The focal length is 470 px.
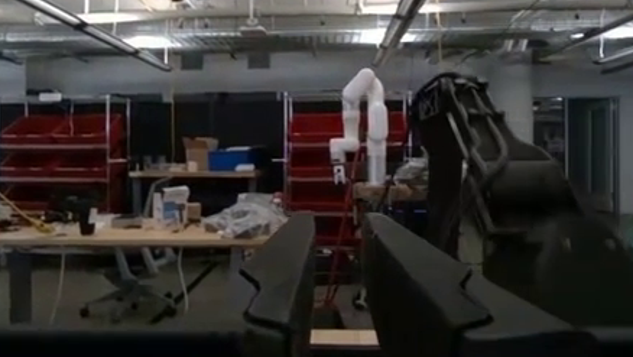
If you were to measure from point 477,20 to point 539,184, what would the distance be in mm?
4908

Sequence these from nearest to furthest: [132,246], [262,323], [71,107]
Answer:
[262,323]
[132,246]
[71,107]

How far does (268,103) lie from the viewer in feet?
16.05

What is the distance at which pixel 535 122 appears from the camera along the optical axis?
198.57 inches

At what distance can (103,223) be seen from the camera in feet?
8.10

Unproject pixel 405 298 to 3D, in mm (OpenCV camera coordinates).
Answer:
(15, 20, 78)

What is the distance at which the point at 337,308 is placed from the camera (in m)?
3.40

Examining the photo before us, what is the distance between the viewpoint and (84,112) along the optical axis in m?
4.62

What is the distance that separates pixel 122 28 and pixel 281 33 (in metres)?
1.67

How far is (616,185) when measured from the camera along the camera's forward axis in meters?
4.94

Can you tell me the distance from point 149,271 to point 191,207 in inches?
36.86

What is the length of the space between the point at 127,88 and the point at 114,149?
0.77 m

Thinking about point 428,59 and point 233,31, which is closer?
point 233,31

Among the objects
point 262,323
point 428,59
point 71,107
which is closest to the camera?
point 262,323

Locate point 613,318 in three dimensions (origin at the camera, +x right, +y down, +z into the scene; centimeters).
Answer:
(16.5, 7.8, 26.7)

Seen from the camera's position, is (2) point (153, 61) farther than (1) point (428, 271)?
Yes

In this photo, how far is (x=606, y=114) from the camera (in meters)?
5.02

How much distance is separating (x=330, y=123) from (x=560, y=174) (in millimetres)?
3955

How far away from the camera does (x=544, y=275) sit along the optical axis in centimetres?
27.9

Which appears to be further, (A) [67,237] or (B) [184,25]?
(B) [184,25]

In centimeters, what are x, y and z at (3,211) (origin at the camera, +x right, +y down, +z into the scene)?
(-178.1, 18.9, 260.0)

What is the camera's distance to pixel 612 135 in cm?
499.0

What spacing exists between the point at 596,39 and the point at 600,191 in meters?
1.61
